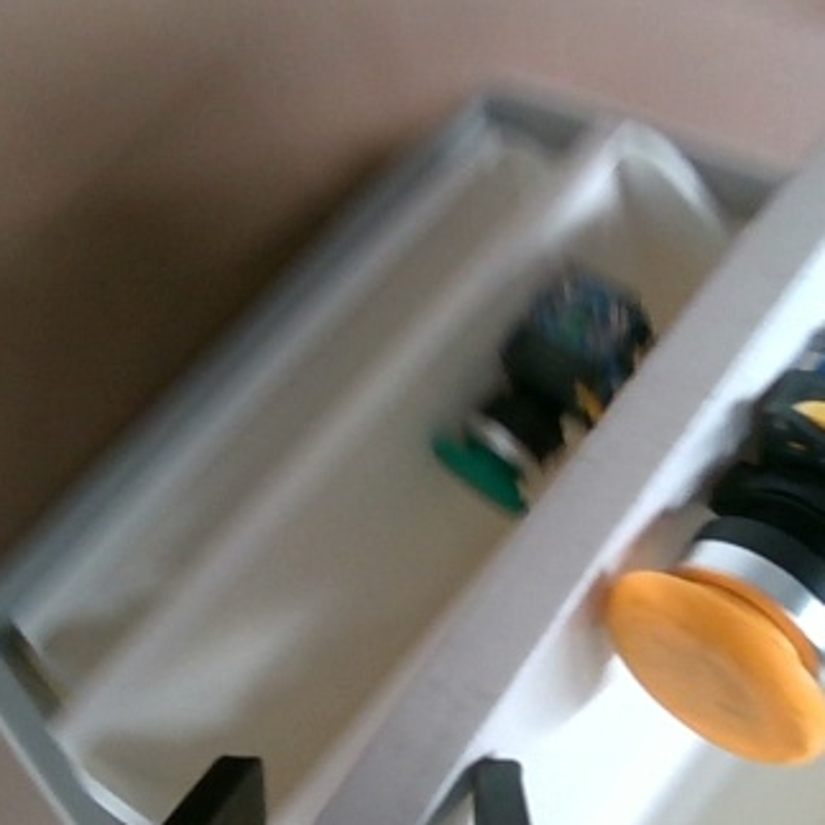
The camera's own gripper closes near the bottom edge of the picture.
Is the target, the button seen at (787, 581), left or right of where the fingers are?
right
